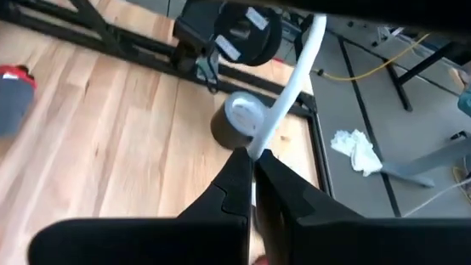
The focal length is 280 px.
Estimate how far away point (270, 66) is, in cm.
80.7
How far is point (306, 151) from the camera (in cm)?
68.0
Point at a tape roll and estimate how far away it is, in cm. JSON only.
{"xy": [233, 137], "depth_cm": 54.4}
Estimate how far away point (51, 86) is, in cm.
48.5
